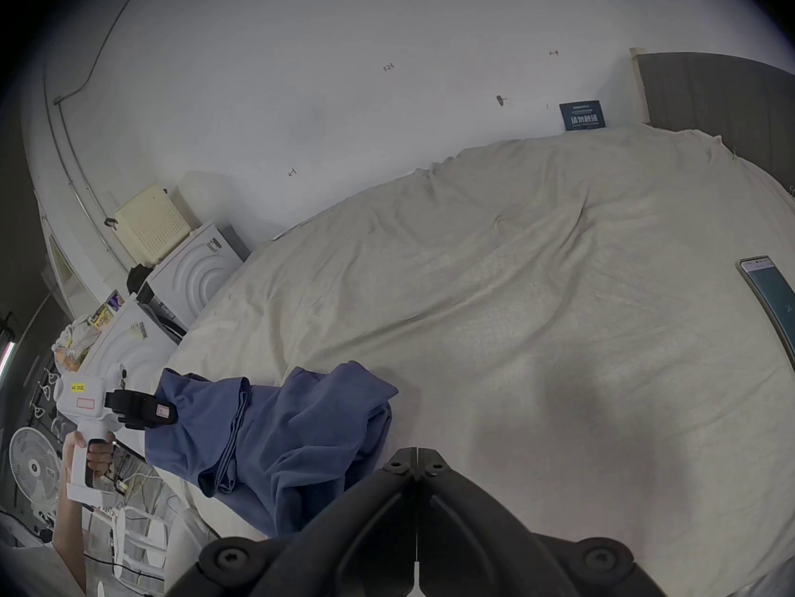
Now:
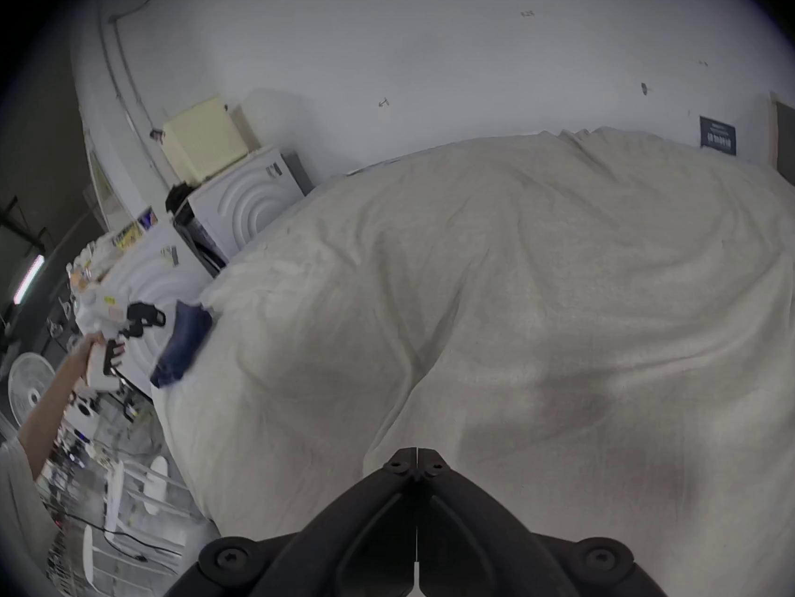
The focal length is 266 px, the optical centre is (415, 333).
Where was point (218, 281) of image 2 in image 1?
[181, 346]
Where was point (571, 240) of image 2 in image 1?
[377, 265]
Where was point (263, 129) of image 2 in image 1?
[200, 207]
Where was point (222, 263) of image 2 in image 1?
[183, 332]
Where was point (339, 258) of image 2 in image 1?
[257, 312]
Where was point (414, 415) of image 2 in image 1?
[279, 383]
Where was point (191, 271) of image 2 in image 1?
[159, 341]
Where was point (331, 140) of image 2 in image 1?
[257, 210]
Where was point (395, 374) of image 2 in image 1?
[274, 368]
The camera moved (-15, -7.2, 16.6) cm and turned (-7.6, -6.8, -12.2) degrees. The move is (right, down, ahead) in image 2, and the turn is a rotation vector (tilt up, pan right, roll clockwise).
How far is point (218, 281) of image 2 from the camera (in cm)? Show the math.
In image 1: (181, 346)
Lens distortion: too large to triangulate
Depth ≈ 70.0 cm
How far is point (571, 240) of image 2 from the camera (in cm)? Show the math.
In image 1: (377, 265)
Lens distortion: too large to triangulate
Depth ≈ 24.5 cm
